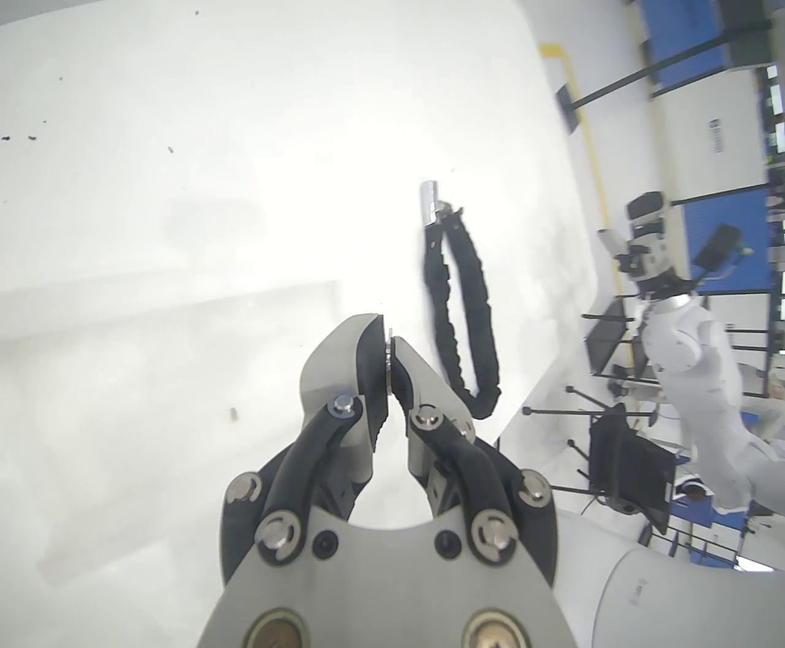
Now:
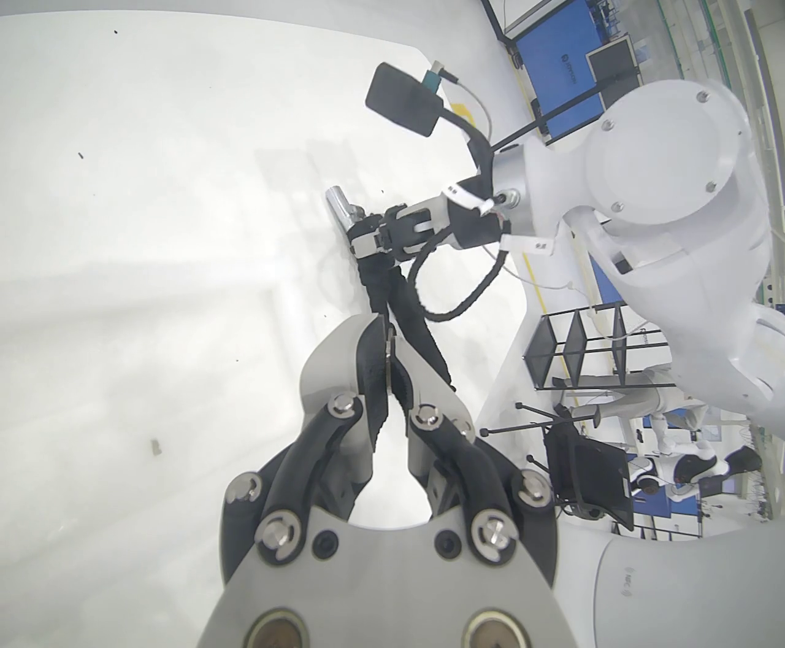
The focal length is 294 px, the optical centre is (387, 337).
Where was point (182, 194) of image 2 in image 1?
[259, 186]
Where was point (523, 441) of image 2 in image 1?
[567, 426]
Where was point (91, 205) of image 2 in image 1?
[182, 200]
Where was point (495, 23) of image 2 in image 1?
out of view
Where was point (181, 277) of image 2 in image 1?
[257, 267]
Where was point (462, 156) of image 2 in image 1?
[549, 123]
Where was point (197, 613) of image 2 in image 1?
hidden
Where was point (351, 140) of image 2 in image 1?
[425, 113]
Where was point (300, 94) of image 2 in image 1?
[376, 64]
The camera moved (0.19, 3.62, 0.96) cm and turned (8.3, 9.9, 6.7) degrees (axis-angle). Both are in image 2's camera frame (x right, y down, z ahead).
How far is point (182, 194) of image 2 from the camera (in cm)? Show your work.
In image 1: (259, 186)
Lens distortion: too large to triangulate
Estimated depth: about 22.3 cm
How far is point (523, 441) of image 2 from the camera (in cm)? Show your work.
In image 1: (567, 426)
Lens distortion: small
With the camera's turn undone = (567, 426) rotated by (-8.3, -9.9, -6.7) degrees = (521, 446)
Shift in y = 446 - 441 = 5 px, too small to triangulate
Estimated depth: about 237.5 cm
